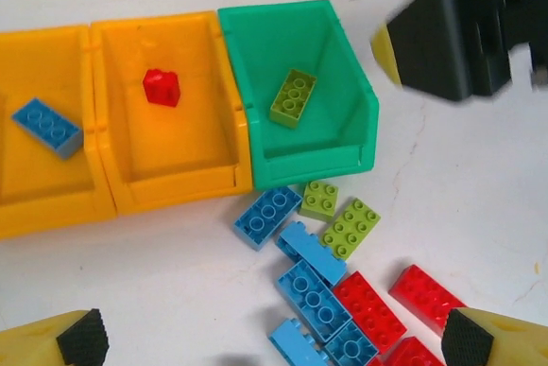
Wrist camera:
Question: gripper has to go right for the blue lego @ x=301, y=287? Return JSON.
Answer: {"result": true}

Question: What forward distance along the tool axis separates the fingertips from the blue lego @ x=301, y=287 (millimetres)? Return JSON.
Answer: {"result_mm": 186}

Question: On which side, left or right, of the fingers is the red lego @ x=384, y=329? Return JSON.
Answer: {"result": "right"}

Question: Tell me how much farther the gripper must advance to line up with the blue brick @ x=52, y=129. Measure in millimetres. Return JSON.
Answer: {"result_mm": 273}

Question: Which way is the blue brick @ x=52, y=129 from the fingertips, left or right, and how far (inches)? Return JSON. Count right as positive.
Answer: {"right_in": -8.2}

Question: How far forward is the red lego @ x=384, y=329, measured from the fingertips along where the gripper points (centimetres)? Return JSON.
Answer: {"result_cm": 16.0}

